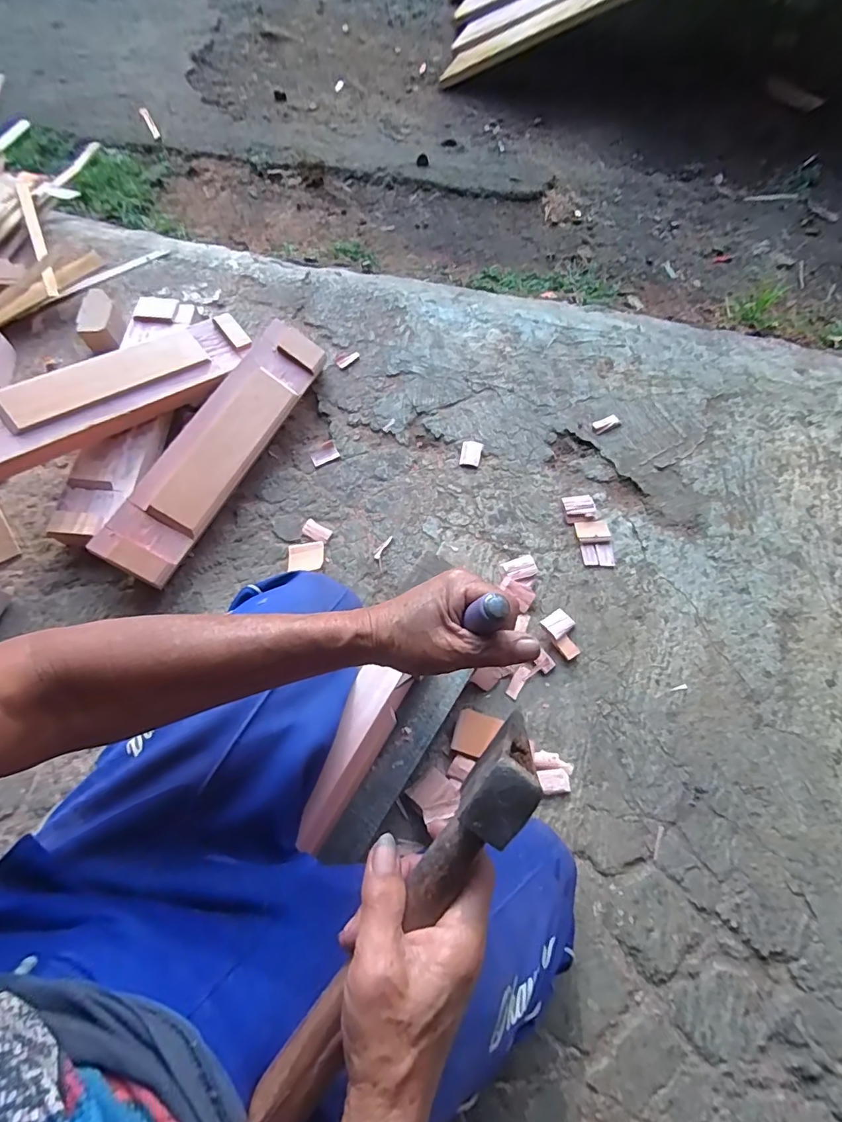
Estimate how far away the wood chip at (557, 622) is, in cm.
72.2
